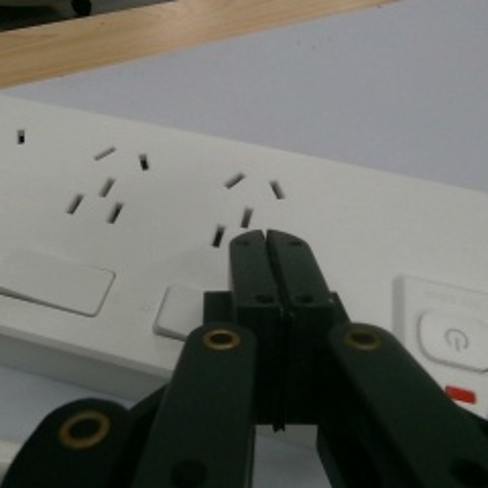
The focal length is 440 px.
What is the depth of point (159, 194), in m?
0.136
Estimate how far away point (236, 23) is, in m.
0.299
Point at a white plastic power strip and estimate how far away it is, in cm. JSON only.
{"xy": [96, 214], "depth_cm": 13.0}
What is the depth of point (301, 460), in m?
0.100
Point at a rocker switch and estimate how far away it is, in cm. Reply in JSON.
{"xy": [181, 310], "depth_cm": 11.0}
